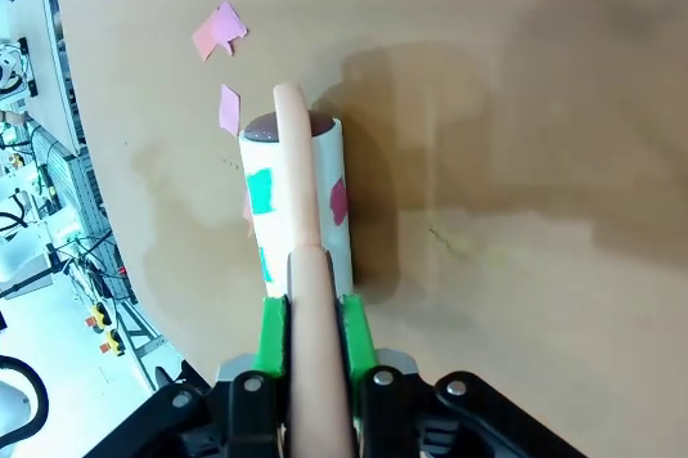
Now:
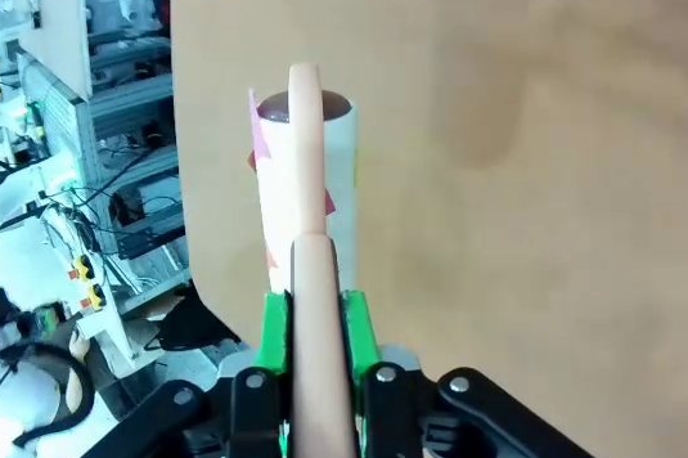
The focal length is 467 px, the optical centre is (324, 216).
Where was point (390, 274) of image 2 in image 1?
[206, 250]
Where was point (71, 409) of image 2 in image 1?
[31, 418]
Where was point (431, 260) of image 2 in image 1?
[218, 227]
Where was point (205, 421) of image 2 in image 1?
on the gripper
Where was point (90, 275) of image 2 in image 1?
[107, 321]
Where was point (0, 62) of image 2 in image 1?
[17, 132]
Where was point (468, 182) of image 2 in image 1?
[207, 141]
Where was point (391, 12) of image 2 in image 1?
[139, 15]
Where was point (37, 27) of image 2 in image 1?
[34, 94]
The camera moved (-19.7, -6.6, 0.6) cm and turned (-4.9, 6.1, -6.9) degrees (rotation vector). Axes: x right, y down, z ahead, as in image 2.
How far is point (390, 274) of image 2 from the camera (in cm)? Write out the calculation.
Match in image 1: (206, 250)
Lens distortion: small
With the camera's turn undone = (206, 250) rotated by (4.9, -6.1, 6.9) degrees = (151, 193)
Disparity in x = 151 - 390 = -239 px
Pixels from centre = 151 - 324 = -173 px
Depth = (focal length * move right - pixels from centre * move ahead) / disparity = (467 * (-19.7) - (-173) * 0.6) / (-239) = (-9199.9 - (-103.8)) / (-239) = -9096.1 / (-239) = 38.1 cm
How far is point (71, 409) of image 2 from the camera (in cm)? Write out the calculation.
Match in image 1: (31, 418)
Lens distortion: too large to triangulate
Depth by eye: about 55.4 cm
